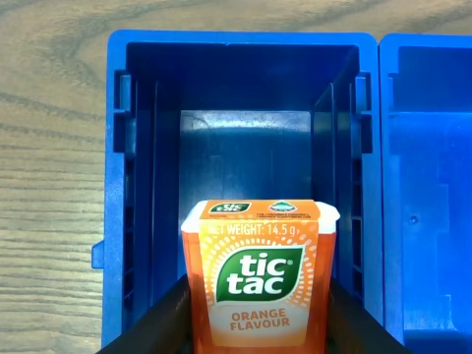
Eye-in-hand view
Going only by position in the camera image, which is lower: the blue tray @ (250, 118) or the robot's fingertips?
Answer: The robot's fingertips
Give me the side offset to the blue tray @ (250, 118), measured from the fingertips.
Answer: 1.0 cm to the left
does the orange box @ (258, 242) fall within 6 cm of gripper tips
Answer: Yep
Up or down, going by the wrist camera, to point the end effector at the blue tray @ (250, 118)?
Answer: Up
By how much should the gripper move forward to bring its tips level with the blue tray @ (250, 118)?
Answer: Approx. 11.9 cm
